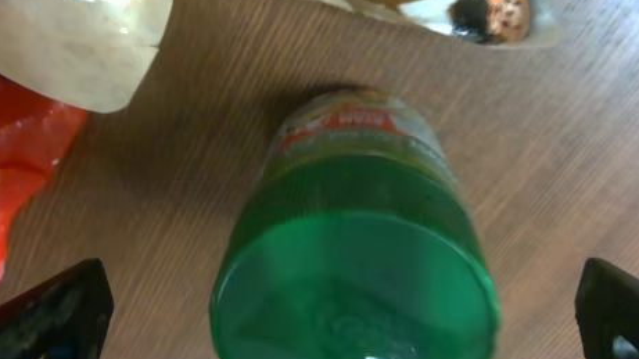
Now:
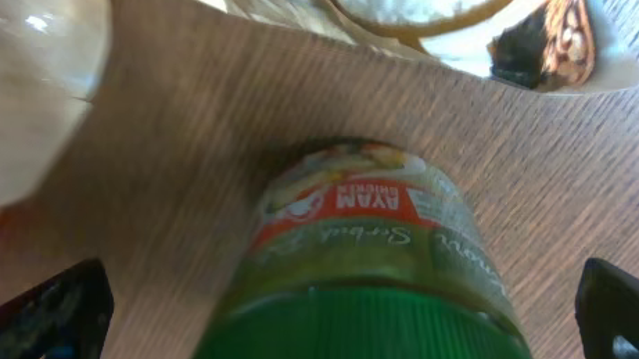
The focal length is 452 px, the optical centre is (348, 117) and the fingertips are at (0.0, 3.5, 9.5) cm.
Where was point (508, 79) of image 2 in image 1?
[464, 37]
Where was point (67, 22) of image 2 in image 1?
out of view
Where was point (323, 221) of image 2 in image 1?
[329, 130]
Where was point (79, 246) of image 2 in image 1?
[130, 172]
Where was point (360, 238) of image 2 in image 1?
[356, 137]
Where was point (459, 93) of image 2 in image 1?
[431, 52]
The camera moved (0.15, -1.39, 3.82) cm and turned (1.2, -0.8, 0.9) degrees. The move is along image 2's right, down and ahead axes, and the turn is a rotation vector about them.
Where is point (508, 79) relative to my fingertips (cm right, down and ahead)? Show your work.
In image 1: (464, 37)
Lens distortion: small
With the camera's turn undone = (464, 37) rotated by (-1.2, 0.8, -0.9) degrees = (469, 45)
Disparity in x = 469 - 508 = -39 px
Pixels from centre = 469 - 348 = 121 px
Depth = (focal length × move right - pixels from centre × move ahead) / disparity = (452 × 0.15 - 121 × 3.82) / (-39) = (67.8 - 462.22) / (-39) = -394.42 / (-39) = 10.1 cm
Right of the camera = (x - centre x) × depth / focal length = (508 - 348) × 10.1 / 452 = 3.6 cm
Down from the camera = (y - centre y) × depth / focal length = (79 - 117) × 10.1 / 452 = -0.8 cm
Offset = (right, down, depth) - fingertips = (3.6, -0.8, 10.1) - (0.0, 3.5, 9.5) = (3.6, -4.3, 0.6) cm
If I closed now, would that point be between the fingertips? no
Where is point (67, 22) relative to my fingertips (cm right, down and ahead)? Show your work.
In image 1: out of view, so can't triangulate
Depth by eye ≈ 9.6 cm
Right of the camera = (x - centre x) × depth / focal length = (67 - 348) × 9.6 / 452 = -6.0 cm
Down from the camera = (y - centre y) × depth / focal length = (22 - 117) × 9.6 / 452 = -2.0 cm
Offset = (right, down, depth) - fingertips = (-6.0, -2.0, 9.6) - (0.0, 3.5, 9.5) = (-6.0, -5.5, 0.1) cm
If I closed now, would that point be between the fingertips? no
